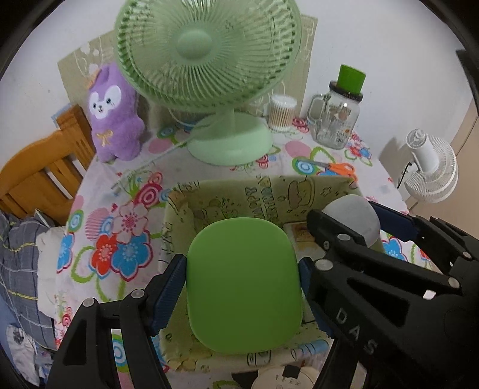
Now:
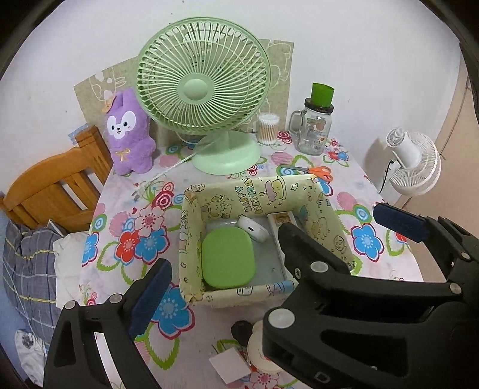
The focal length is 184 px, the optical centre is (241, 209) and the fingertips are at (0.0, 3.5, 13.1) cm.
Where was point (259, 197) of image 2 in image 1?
[277, 202]
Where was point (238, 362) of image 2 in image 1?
out of view
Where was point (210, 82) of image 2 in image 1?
[216, 36]
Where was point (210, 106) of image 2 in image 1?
[214, 69]
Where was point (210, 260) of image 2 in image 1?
[203, 299]
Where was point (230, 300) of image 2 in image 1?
[236, 370]
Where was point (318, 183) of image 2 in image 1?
[356, 188]
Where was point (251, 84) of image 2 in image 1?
[274, 46]
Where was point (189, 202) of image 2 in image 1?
[175, 209]
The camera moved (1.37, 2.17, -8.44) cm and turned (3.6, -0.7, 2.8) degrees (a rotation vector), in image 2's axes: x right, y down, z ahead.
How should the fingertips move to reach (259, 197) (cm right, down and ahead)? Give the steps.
Match in image 1: (277, 202)
Lens distortion: small
With the camera's turn undone = (277, 202) rotated by (-3.6, 0.7, -2.8) degrees = (279, 212)
Disparity in x = 279 - 259 = 20 px
Pixels from centre = 279 - 241 = 38 px
Depth = (focal length * move right - pixels from centre * move ahead) / disparity = (184 * 1.37 - 38 * (-8.44)) / 20 = (252.08 - (-320.72)) / 20 = 572.8 / 20 = 28.6 cm
Right of the camera = (x - centre x) * depth / focal length = (259 - 241) * 28.6 / 184 = 2.8 cm
Down from the camera = (y - centre y) * depth / focal length = (197 - 209) * 28.6 / 184 = -1.9 cm
From the fingertips = (right, down, depth) - fingertips = (2.8, -1.9, 28.6) - (0.0, 3.5, 13.1) = (2.8, -5.4, 15.5) cm
Between the fingers? no
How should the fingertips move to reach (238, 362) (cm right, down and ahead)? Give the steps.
Match in image 1: out of view, so can't triangulate
Depth ~ 17.4 cm
Right of the camera ~ -0.3 cm
Down from the camera ~ 19.6 cm
From the fingertips = (right, down, depth) - fingertips = (-0.3, 19.6, 17.4) - (0.0, 3.5, 13.1) = (-0.3, 16.1, 4.3) cm
Between the fingers? no
